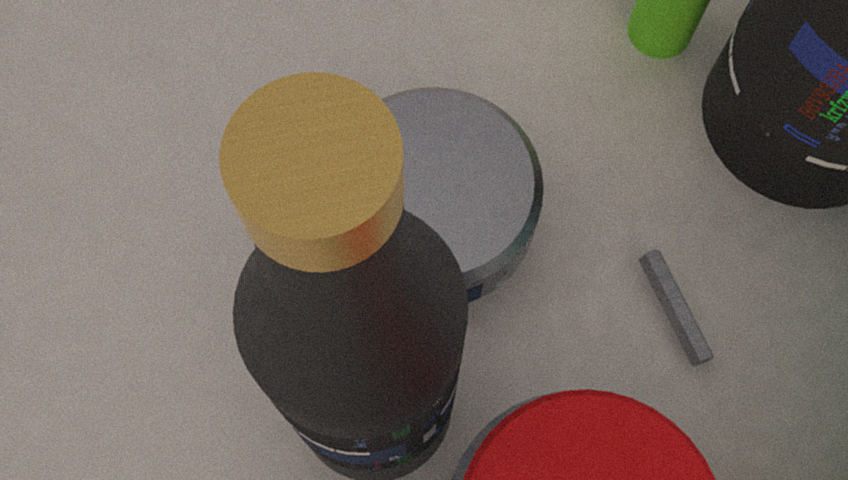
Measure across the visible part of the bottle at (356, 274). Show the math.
True size: about 5.5 cm
Edges: (237, 285), (459, 266)
Apparent size = sqrt((459 - 237)^2 + (285 - 266)^2) = 223 px
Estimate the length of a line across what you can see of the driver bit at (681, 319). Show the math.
True size: about 4.8 cm
Edges: (648, 252), (703, 362)
Apparent size = sqrt((703 - 648)^2 + (362 - 252)^2) = 123 px
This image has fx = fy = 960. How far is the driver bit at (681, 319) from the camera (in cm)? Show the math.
Distance from the camera = focal length * true size / apparent size = 960 * 4.8 / 123 = 37.5 cm
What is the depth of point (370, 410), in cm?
22.9
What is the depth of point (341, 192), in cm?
15.4
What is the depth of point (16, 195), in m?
0.403
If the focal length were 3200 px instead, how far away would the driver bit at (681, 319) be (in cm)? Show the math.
Distance from the camera = focal length * true size / apparent size = 3200 * 4.8 / 123 = 124.9 cm
